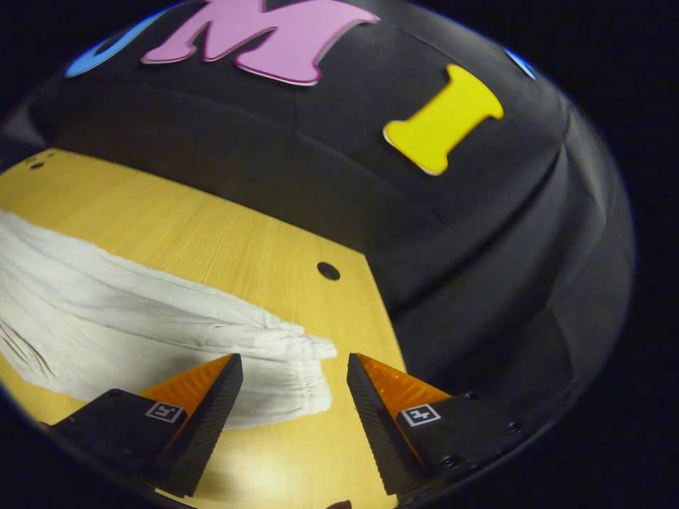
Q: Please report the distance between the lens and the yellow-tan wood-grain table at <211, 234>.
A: 35.3 centimetres
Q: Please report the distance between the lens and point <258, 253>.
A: 38.9 centimetres
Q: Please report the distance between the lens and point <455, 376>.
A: 51.3 centimetres
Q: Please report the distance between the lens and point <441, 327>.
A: 58.3 centimetres
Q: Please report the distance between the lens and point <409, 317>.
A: 64.8 centimetres
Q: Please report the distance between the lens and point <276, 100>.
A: 28.0 centimetres
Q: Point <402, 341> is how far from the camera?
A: 63.7 centimetres
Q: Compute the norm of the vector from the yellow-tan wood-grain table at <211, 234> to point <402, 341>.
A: 61.7 centimetres
